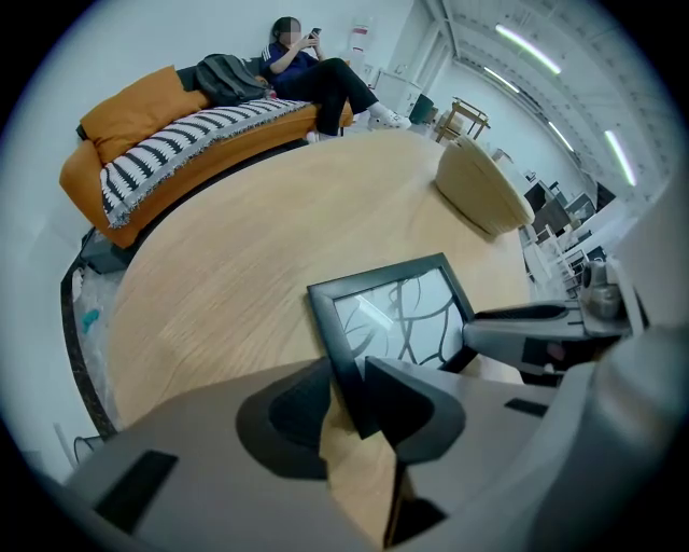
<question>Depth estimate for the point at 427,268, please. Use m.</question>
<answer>0.152 meters</answer>
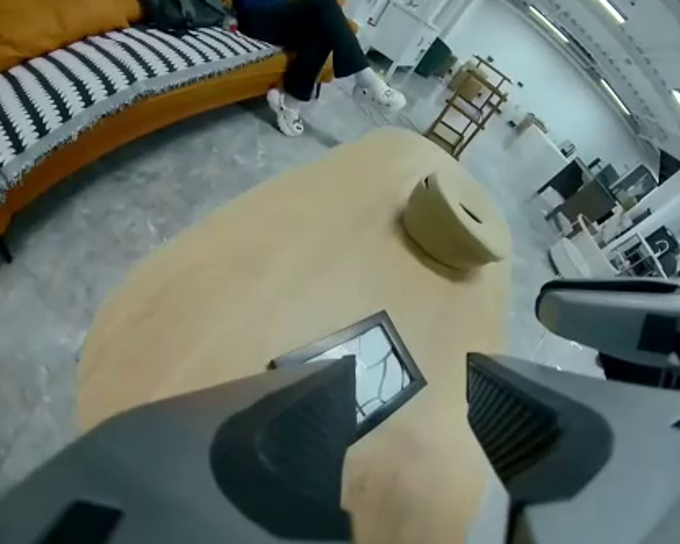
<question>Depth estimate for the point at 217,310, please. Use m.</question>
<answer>0.263 meters</answer>
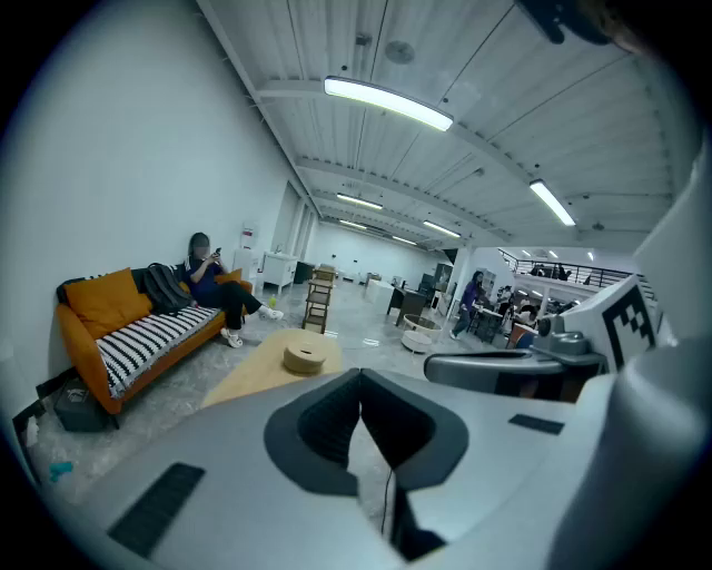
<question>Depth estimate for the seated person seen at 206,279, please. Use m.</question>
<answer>1.338 meters</answer>
